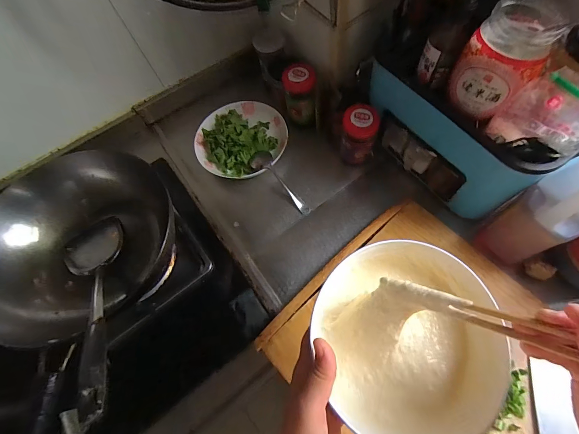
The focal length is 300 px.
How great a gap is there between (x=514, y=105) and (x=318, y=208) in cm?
34.4

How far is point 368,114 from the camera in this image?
20.36 inches

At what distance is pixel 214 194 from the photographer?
638mm

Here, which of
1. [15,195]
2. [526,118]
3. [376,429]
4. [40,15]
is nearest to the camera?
[376,429]

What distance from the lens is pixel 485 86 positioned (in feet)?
1.181

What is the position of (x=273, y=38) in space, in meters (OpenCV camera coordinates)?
(-0.034, -0.402, 0.667)

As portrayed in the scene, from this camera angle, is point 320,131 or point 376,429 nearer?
point 376,429

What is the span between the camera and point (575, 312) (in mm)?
174

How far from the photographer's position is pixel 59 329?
1.542 ft

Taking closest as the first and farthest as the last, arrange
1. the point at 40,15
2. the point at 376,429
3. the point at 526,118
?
the point at 376,429 < the point at 526,118 < the point at 40,15

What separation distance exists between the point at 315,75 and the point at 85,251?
50.6 cm

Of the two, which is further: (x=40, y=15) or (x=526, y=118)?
(x=40, y=15)

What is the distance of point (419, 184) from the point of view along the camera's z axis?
558 millimetres

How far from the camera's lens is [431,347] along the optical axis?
0.957 ft

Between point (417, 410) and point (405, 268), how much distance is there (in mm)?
131

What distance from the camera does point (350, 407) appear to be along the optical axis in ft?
0.917

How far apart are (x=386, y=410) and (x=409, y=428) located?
0.080 feet

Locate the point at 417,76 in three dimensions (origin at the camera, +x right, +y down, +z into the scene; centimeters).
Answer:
(19.9, -21.9, 44.7)

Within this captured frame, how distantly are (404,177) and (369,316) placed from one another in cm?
36.6

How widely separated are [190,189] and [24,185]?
25.4cm

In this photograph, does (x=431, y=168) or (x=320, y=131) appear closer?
(x=431, y=168)

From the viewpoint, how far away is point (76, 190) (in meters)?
0.497

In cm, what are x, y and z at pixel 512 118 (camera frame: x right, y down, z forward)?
(29.3, -12.9, 36.9)
